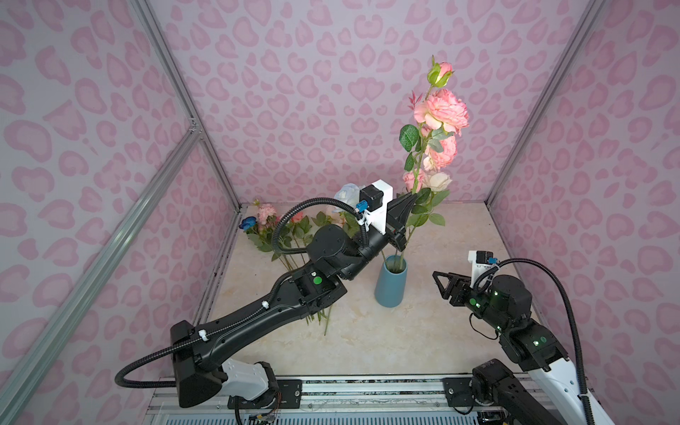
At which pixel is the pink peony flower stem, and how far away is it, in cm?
(265, 211), 104.6 cm
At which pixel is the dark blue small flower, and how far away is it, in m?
(249, 222), 1.070 m
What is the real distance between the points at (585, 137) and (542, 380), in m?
0.699
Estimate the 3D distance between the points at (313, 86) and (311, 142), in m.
0.206
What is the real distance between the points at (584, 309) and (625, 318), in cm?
11.2
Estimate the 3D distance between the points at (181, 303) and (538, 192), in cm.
131.5
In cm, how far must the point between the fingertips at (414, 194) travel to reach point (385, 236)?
10.6
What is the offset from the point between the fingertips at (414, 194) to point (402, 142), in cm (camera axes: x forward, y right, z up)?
-10.5, -4.5, 6.8
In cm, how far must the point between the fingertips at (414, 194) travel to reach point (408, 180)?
16.3
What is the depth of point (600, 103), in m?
0.721
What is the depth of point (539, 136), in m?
0.947
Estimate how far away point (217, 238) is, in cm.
112.1
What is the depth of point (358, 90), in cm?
89.2
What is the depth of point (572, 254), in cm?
83.3
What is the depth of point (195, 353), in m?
0.395
